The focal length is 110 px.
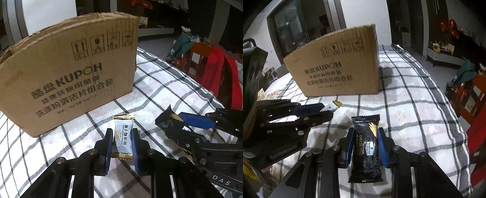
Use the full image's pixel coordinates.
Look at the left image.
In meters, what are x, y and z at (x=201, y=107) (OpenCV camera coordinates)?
(0.184, 0.018, 0.199)

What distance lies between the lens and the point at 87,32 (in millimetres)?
96

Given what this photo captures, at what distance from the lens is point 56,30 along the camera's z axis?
77mm

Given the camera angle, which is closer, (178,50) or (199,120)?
(199,120)

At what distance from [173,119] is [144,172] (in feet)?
0.32

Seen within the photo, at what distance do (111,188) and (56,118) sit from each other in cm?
14.0

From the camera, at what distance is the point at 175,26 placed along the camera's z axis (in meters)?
2.63

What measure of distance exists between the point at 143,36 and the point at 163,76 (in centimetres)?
262.5

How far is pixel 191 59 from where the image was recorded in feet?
1.35

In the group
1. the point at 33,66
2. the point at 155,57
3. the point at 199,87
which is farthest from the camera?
the point at 155,57

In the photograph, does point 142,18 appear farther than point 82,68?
Yes

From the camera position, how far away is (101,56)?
0.13m

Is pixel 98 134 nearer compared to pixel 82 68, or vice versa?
pixel 82 68

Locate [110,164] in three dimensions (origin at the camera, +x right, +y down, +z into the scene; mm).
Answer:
(-16, 95, 136)

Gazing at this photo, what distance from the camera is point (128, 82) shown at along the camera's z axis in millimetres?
198

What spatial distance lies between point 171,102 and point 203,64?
38.6 centimetres

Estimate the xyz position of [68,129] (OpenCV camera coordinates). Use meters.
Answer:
(-0.095, 0.053, 0.172)

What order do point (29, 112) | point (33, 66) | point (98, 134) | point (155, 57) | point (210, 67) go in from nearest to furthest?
1. point (33, 66)
2. point (29, 112)
3. point (98, 134)
4. point (155, 57)
5. point (210, 67)

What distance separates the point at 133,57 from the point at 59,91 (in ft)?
0.38

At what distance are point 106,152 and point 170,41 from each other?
330.1 centimetres

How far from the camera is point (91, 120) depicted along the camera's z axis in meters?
0.18

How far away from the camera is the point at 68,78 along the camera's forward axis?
12.2 centimetres

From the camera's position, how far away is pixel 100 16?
18.7 centimetres
